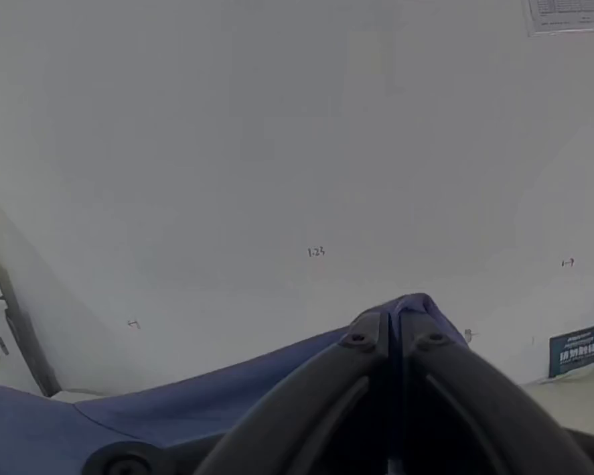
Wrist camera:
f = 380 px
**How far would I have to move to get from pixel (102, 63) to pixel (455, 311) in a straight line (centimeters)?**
115 centimeters.

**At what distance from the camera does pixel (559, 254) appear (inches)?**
30 inches.

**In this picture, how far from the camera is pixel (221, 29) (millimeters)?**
813 millimeters.

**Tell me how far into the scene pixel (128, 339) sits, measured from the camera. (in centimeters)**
119 centimeters.

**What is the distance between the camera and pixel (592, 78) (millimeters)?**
617 millimeters.

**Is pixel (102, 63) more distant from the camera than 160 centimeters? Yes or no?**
No.

